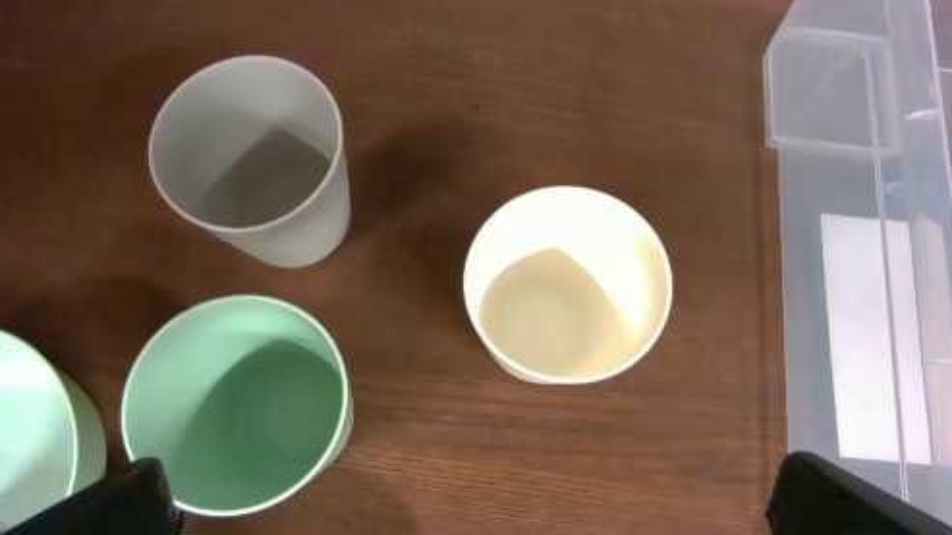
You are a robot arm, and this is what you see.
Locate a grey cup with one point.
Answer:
(248, 163)
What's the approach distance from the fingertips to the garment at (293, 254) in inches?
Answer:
I don't see the garment anywhere in the frame.
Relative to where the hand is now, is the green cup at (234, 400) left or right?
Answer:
Pretty sure it's left.
